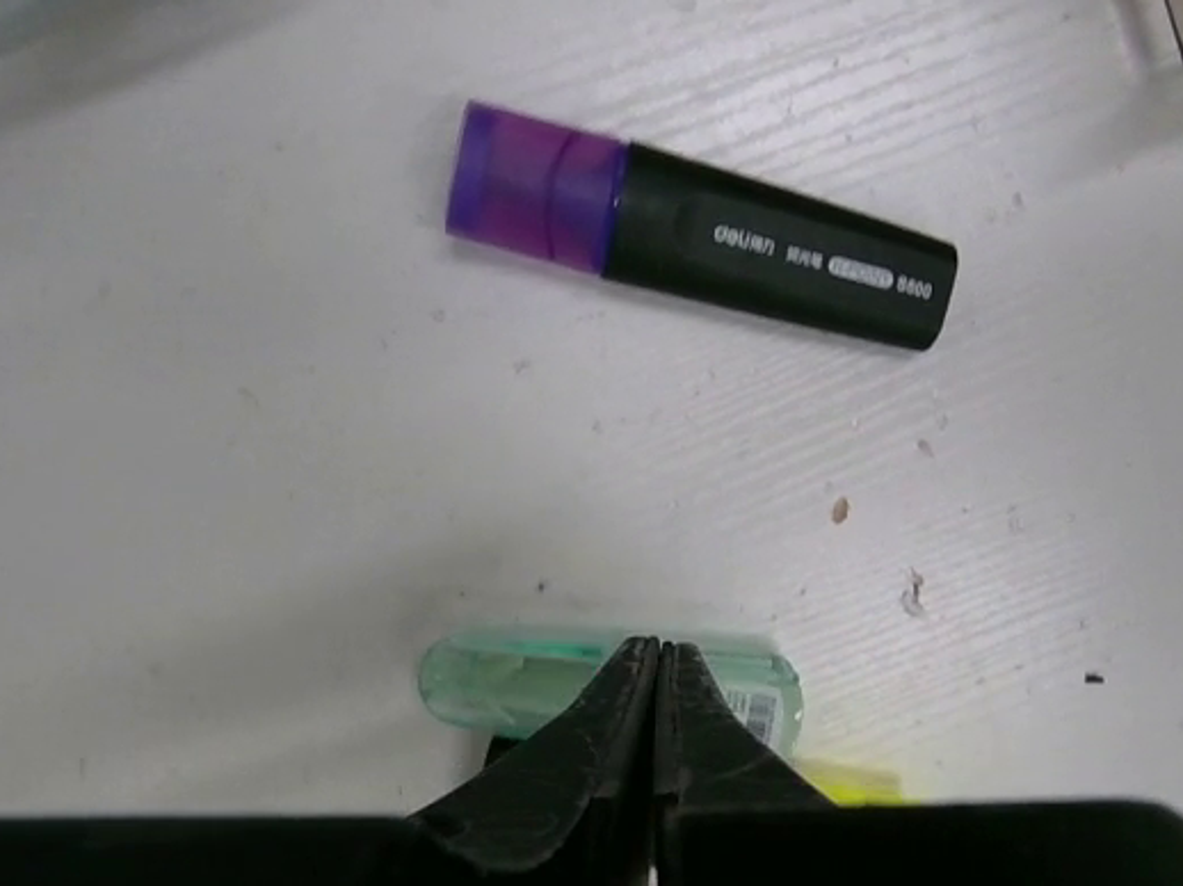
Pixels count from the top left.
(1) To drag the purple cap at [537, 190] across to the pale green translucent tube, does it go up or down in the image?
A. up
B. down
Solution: B
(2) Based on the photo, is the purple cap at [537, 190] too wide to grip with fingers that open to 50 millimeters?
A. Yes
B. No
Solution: B
